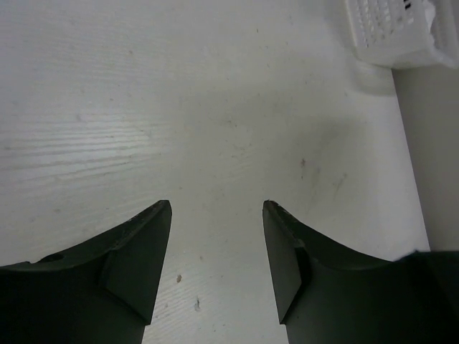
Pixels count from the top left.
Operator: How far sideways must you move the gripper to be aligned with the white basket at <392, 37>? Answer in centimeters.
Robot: right: 26.0
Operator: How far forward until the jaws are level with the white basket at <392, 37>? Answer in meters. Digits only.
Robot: 0.347
